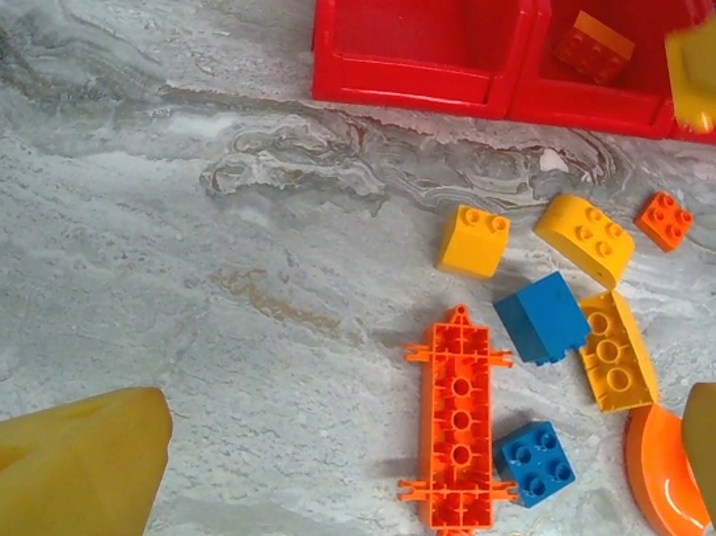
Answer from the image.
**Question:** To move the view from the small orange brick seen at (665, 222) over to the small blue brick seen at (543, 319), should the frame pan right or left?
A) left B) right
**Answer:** A) left

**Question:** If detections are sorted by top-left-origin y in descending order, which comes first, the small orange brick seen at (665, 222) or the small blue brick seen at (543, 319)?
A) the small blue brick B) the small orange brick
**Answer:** A) the small blue brick

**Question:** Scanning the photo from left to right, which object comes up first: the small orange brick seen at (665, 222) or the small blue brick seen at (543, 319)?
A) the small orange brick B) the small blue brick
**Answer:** B) the small blue brick

